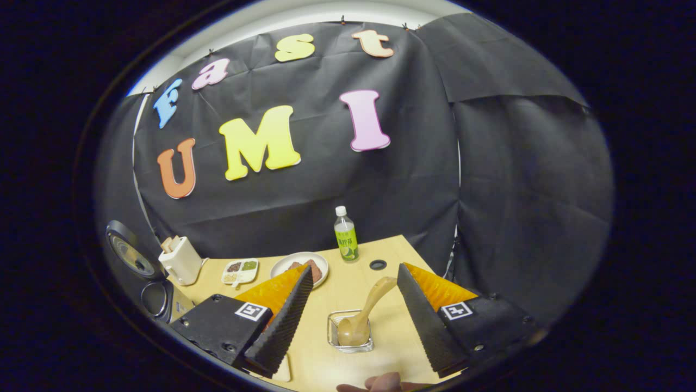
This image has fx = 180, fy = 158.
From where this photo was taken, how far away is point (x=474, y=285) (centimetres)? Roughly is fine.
~69 cm
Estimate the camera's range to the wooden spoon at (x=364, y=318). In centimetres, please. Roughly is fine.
~22 cm
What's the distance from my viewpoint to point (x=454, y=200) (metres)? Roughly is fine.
~0.78 m
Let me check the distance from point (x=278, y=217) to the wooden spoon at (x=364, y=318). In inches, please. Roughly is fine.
~23 in
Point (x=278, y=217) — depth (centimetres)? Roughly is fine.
~69 cm
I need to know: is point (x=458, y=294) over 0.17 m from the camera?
no
